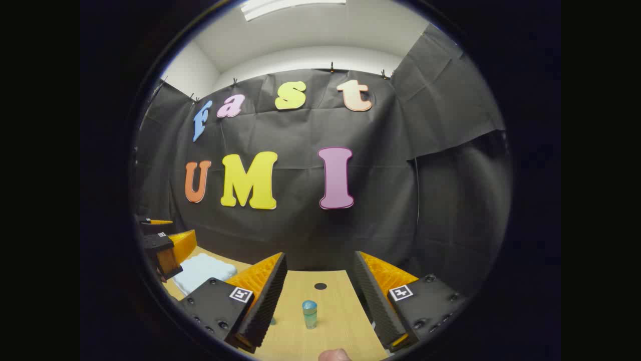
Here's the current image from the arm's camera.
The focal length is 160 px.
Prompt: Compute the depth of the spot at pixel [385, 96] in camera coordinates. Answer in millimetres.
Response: In camera coordinates, the spot at pixel [385, 96] has a depth of 758 mm.

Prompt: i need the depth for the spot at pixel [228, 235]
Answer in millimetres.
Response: The spot at pixel [228, 235] appears at a camera distance of 819 mm.

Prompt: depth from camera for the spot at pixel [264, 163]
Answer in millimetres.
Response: The estimated depth of the spot at pixel [264, 163] from the camera is 791 mm.

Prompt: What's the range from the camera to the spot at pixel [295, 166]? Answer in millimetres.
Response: Seen from the camera, the spot at pixel [295, 166] lies at a depth of 783 mm.

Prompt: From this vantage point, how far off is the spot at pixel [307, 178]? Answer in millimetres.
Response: From the lens, the spot at pixel [307, 178] is about 774 mm away.

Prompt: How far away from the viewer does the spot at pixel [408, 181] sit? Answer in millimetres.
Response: From the lens, the spot at pixel [408, 181] is about 770 mm away.

